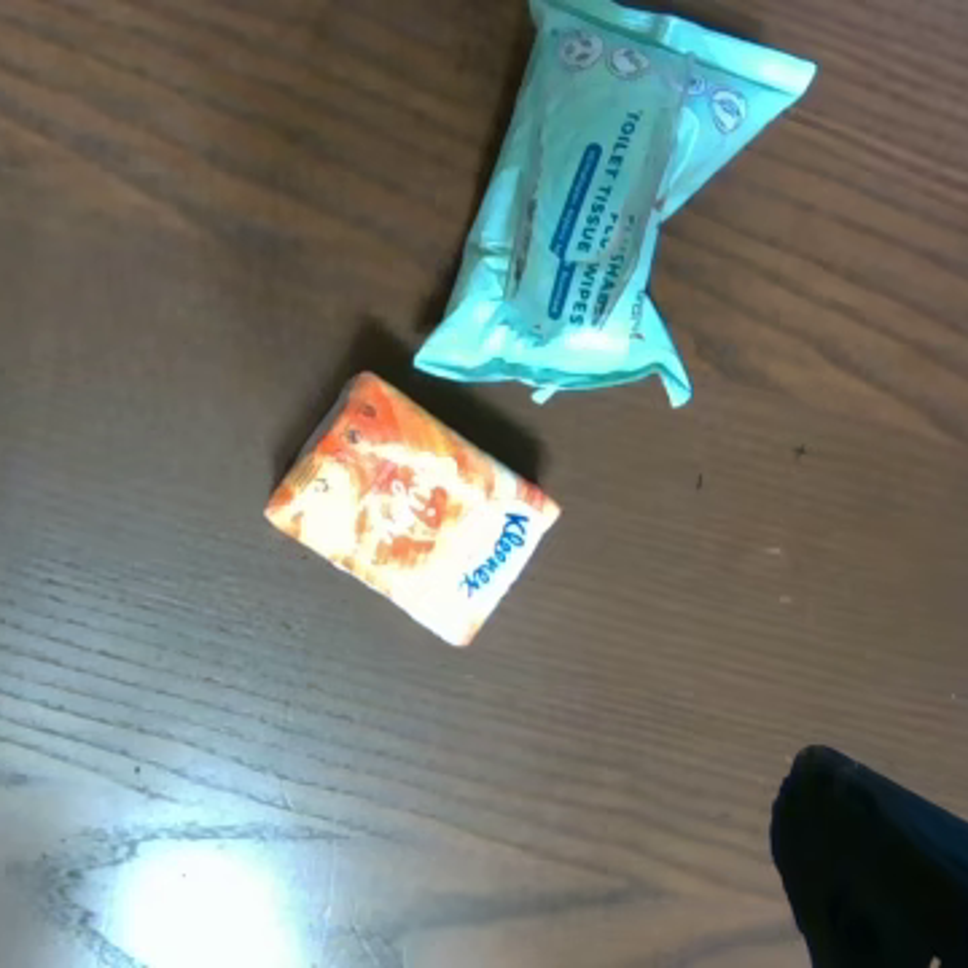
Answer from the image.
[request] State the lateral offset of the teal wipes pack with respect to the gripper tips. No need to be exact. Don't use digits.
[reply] right by eight centimetres
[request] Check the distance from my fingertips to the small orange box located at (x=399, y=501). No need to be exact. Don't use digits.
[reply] sixteen centimetres
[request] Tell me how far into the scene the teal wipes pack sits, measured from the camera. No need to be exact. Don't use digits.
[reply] twenty-four centimetres
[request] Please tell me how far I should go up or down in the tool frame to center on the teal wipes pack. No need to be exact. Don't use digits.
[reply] up by six centimetres
